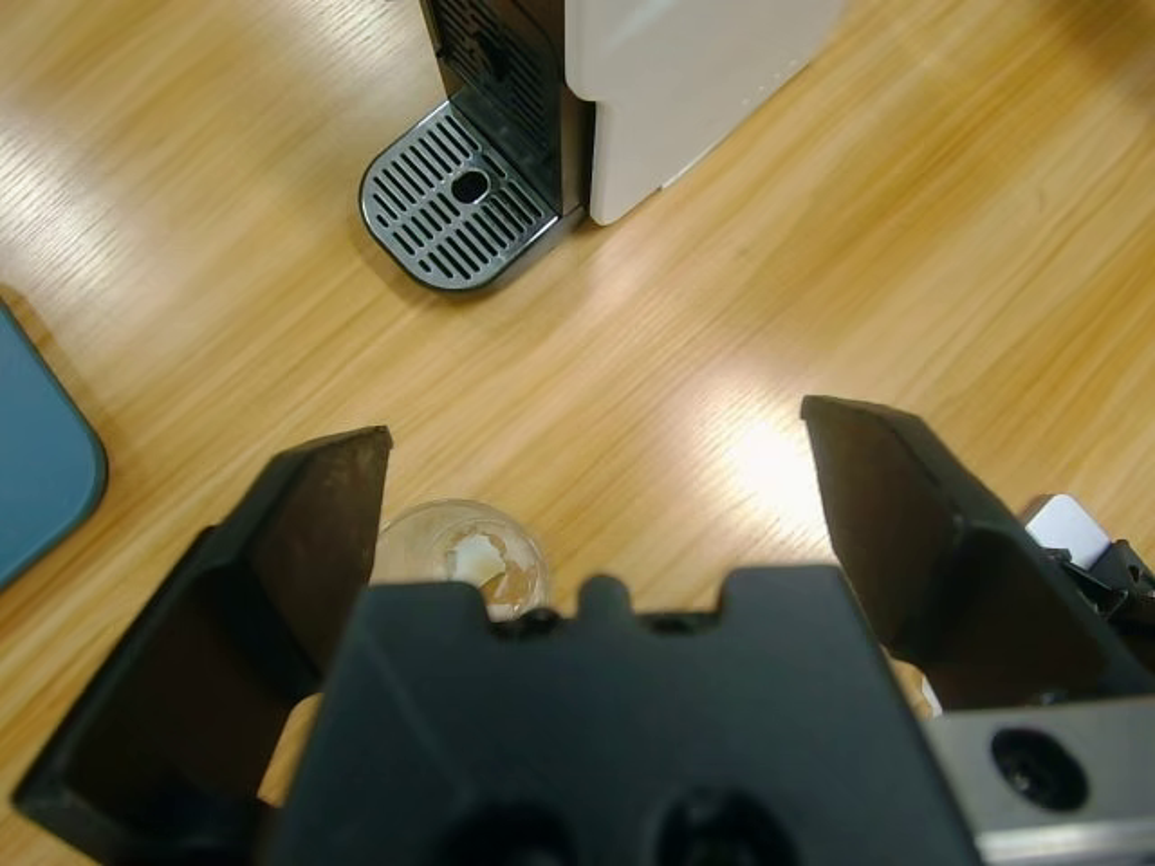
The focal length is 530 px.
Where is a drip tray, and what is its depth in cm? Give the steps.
Position in the image: (446, 206)
Endpoints: (392, 146), (505, 268)
Size in pixels = sqrt((505 - 392)^2 + (268 - 146)^2) = 166 px
Real size: about 8.2 cm
Distance from the camera = focal length * real size / size in pixels = 530 * 8.2 / 166 = 26.2 cm
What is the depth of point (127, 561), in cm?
26.6
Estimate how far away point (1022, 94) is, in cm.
31.3
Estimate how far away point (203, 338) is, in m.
0.28
